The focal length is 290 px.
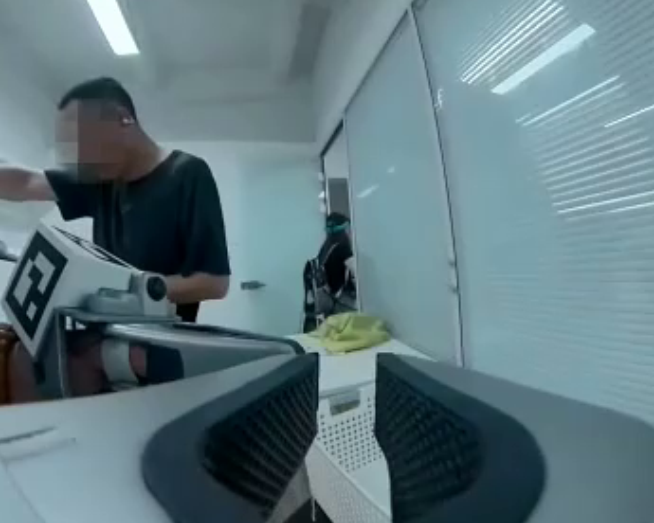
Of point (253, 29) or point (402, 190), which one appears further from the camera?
point (253, 29)

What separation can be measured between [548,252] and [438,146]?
60.5 centimetres

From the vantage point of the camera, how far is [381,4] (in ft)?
4.12

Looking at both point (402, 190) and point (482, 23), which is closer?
point (482, 23)

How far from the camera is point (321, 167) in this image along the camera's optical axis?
3.00 m

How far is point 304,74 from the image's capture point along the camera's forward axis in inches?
116.71

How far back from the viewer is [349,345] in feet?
4.69

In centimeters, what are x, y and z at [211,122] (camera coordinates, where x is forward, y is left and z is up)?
(276.0, 127.1, 145.7)

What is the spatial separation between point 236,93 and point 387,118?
2.23 metres

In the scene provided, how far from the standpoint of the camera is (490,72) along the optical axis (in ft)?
2.33

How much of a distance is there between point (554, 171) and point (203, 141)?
3.06m

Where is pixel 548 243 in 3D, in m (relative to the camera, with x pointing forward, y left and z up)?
(0.636, -0.587, 0.032)

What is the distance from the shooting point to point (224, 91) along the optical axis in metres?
2.78

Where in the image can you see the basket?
(349, 453)

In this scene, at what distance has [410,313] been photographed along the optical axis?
1393mm

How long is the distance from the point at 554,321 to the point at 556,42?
744 mm

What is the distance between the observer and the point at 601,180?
18.18 inches

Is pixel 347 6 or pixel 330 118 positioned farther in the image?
pixel 330 118
